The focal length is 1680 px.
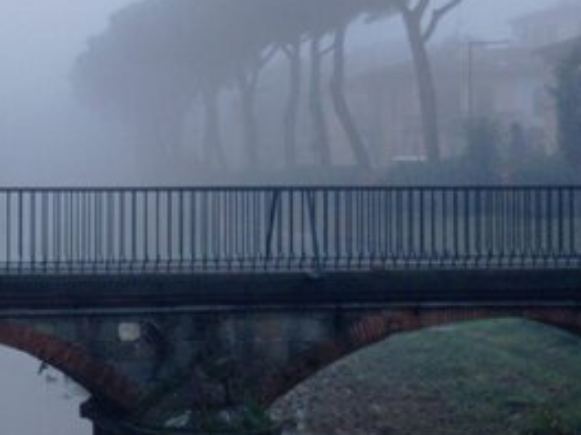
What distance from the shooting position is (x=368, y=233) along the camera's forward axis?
692 inches

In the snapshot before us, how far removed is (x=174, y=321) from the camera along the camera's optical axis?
16.0 m

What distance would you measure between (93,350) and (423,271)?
3326 mm

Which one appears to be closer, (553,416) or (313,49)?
(553,416)

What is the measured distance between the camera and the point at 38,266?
51.4ft

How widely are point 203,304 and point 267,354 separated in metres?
0.82

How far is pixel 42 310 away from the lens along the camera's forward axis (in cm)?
1554

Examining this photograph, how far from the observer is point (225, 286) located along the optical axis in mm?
16071

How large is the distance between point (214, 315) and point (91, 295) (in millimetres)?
1247

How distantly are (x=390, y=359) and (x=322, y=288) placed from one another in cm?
1487

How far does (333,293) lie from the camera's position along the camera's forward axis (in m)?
16.4

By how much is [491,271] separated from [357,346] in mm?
1529

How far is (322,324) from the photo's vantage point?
16.4 meters

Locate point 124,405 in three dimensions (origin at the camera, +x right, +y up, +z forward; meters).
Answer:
(-1.57, -1.77, 15.89)

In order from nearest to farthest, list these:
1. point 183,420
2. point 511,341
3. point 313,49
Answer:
point 183,420, point 511,341, point 313,49

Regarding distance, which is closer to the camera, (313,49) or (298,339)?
(298,339)

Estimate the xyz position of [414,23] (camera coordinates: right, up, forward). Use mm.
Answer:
(3670, 5749, 49641)

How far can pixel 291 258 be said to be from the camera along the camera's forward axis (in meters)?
16.4

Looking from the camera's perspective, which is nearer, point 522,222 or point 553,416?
point 522,222

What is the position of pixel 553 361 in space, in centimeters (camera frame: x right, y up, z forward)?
(433, -237, 2814)

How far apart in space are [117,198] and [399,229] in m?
3.10

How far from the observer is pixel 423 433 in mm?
25453

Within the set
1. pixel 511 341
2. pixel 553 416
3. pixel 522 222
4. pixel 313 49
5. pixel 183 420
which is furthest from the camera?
pixel 313 49
